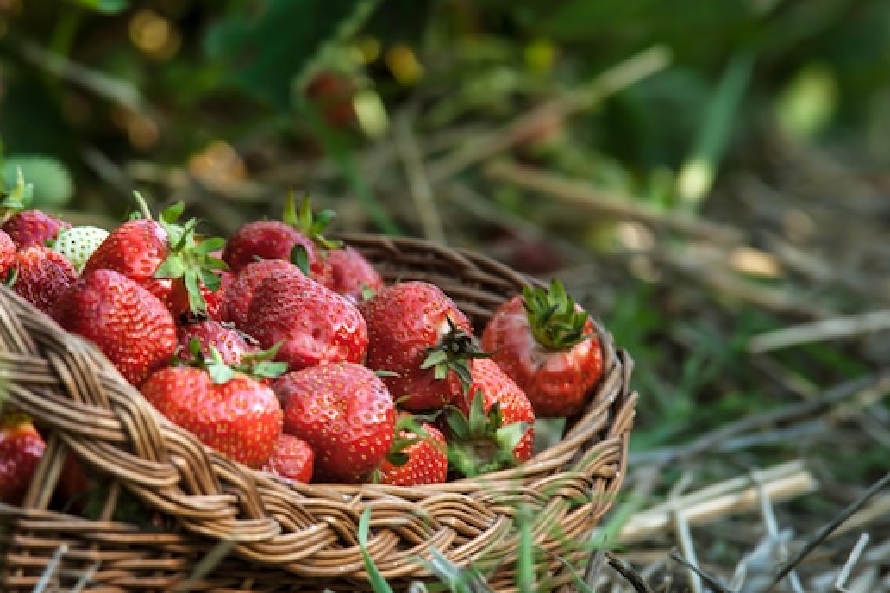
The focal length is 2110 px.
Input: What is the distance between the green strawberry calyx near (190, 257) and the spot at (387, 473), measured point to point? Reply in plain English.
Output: My estimate is 7.7 centimetres.
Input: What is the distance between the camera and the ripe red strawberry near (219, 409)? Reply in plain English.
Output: About 51.1 centimetres.
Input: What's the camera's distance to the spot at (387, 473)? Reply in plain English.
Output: 55.7 centimetres.
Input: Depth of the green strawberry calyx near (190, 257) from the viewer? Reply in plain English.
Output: It's roughly 55.6 centimetres from the lens.
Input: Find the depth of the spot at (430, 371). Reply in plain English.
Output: Approximately 57.8 centimetres.
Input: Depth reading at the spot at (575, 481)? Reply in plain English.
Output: Maybe 55.7 centimetres.
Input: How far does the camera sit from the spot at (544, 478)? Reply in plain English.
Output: Looks like 55.3 centimetres.
